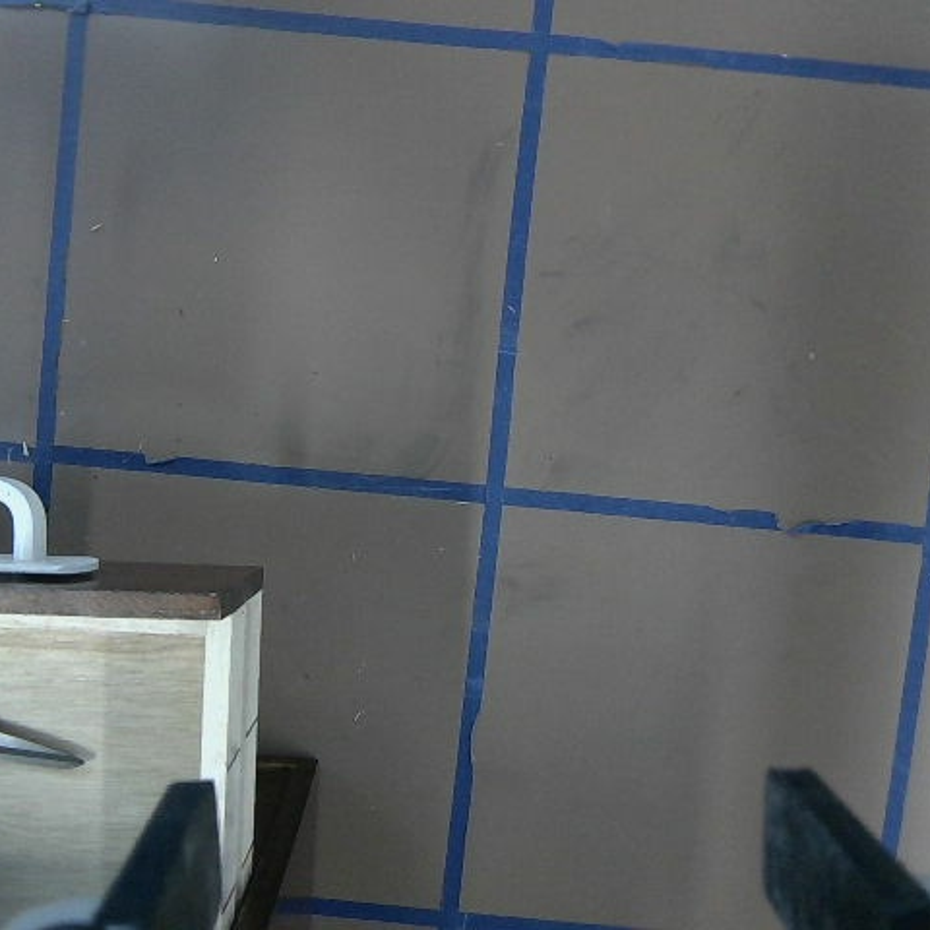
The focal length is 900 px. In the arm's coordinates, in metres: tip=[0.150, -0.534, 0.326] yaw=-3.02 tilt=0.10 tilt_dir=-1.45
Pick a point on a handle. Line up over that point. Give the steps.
Handle: pixel (24, 508)
Where the gripper would land: (448, 573)
Gap right in the picture ~ -0.186 m
Gap up in the picture ~ 0.044 m
Picture right, in the arm's axes = (cos(yaw), sin(yaw)) = (cos(-3.02), sin(-3.02)) = (-0.993, -0.121)
Picture up, in the arm's axes = (-sin(yaw), cos(yaw)) = (0.121, -0.993)
Move = gap right * picture right + gap up * picture up = -0.186 * (-0.993, -0.121) + 0.044 * (0.121, -0.993) = (0.190, -0.021) m
Target = tip + move = (0.150, -0.534) + (0.190, -0.021) = (0.340, -0.555) m
Length of the move = sqrt(0.190**2 + (-0.021)**2) = 0.191 m
Lined up to begin with (within 0.02 m)? 0.191 >= 0.02, so no
